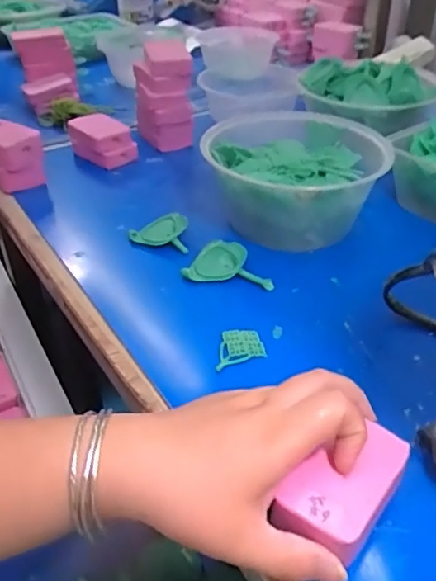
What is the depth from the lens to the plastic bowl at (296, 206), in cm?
53.7
